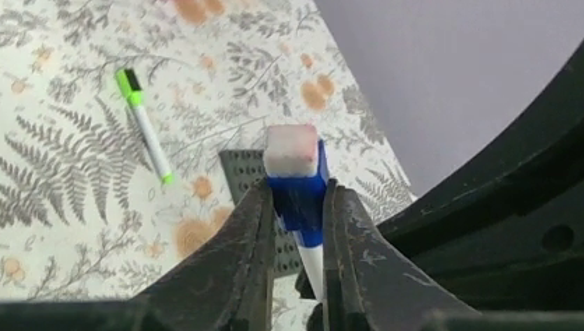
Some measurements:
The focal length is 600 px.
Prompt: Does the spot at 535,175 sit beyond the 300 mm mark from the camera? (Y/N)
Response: N

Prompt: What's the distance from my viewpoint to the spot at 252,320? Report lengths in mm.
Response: 76

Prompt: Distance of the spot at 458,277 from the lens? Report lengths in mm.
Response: 168

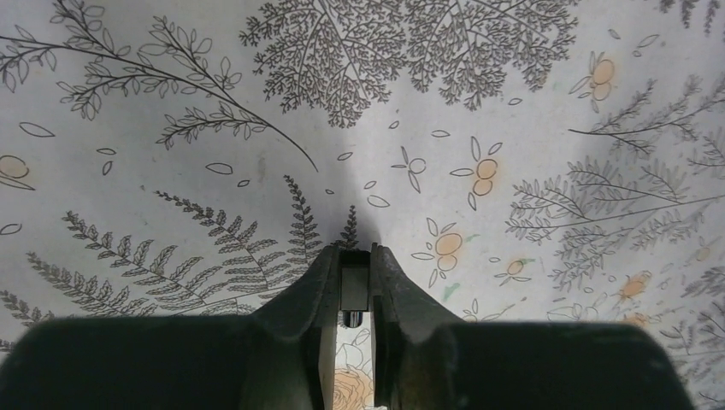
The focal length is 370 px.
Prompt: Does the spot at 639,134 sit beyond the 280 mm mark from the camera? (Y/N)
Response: N

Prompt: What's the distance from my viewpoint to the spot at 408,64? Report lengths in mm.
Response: 127

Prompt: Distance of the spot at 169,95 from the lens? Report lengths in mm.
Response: 112

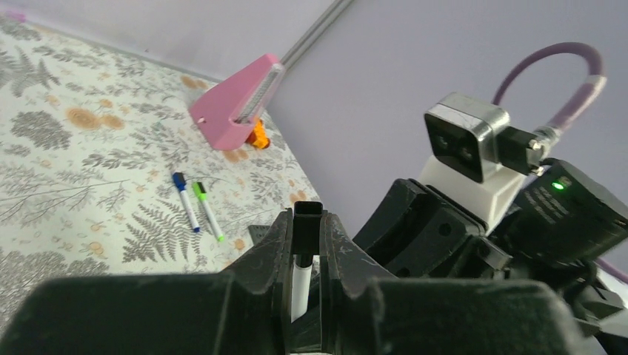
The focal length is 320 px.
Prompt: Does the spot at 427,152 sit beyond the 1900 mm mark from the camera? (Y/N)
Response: N

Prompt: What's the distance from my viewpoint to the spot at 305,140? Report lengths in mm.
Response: 910

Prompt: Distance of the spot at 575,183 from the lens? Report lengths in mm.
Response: 193

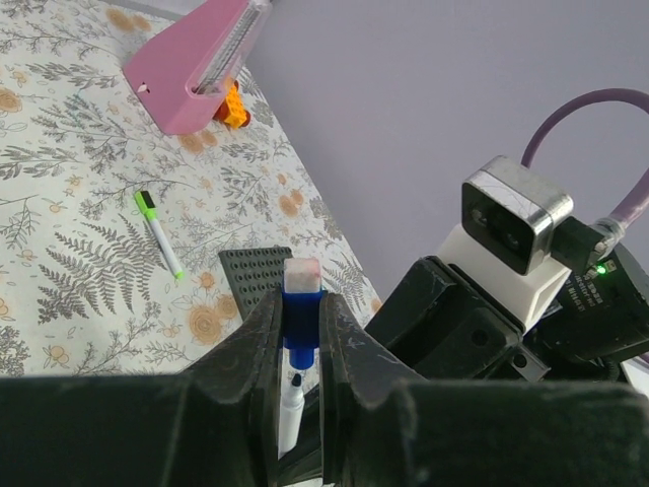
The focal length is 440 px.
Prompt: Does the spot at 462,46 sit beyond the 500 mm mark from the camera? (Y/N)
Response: Y

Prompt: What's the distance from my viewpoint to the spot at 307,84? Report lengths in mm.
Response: 819

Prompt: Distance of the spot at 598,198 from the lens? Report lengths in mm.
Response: 644

